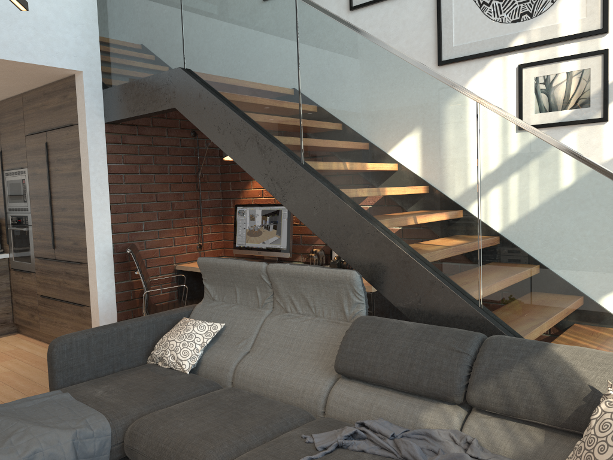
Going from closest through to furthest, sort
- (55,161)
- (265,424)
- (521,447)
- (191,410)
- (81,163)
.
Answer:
(521,447) < (265,424) < (191,410) < (81,163) < (55,161)

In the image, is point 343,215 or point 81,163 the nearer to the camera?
point 343,215

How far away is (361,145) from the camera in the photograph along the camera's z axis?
9.15 feet

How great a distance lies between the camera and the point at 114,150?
4.43 m

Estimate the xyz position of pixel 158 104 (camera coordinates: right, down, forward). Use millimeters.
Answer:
(-1071, -910, 3854)

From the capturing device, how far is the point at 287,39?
3064mm

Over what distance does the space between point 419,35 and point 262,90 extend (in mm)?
1317

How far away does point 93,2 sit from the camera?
14.0 feet

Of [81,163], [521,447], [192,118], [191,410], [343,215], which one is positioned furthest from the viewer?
[81,163]

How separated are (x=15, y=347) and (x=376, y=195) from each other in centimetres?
410

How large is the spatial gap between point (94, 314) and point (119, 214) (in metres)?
0.86

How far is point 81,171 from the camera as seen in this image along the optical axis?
14.3 ft

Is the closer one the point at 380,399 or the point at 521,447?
the point at 521,447

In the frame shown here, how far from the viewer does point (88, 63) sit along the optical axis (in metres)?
4.25

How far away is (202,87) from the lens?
139 inches

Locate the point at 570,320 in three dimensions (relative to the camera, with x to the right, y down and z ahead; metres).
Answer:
(1.09, 0.37, 2.19)

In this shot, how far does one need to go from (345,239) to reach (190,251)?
8.42 feet

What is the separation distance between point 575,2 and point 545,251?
176 centimetres

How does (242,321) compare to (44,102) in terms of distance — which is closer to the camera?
(242,321)

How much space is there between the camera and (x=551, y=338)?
224 cm

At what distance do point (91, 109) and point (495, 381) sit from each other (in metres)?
3.67

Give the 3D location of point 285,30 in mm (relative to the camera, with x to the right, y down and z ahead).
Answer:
(-119, -1153, 3065)

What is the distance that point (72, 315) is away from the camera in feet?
15.3
